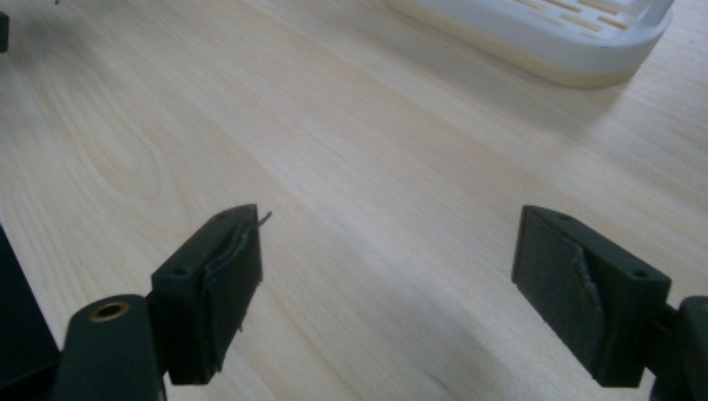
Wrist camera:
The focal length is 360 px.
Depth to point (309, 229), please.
6.3 inches.

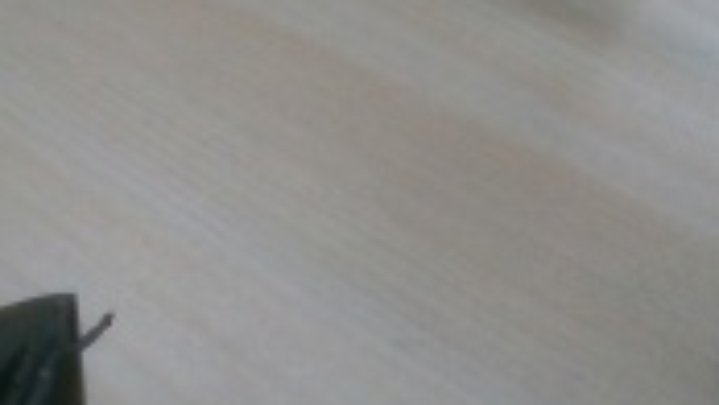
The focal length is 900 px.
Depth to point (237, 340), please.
5.8 inches.

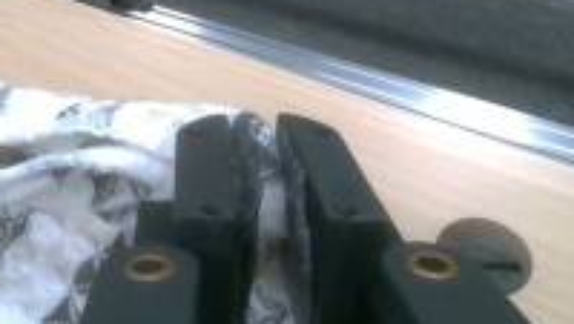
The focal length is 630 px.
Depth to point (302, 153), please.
3.8 inches.

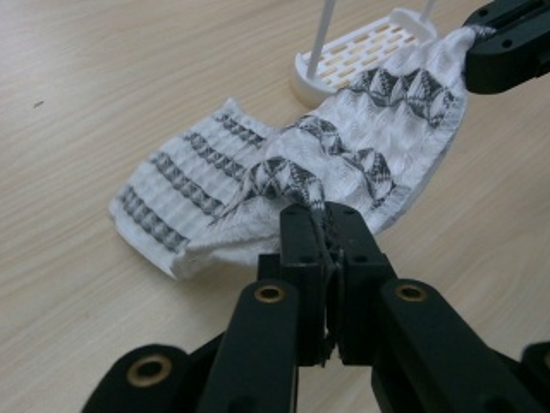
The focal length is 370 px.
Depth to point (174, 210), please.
10.7 inches.

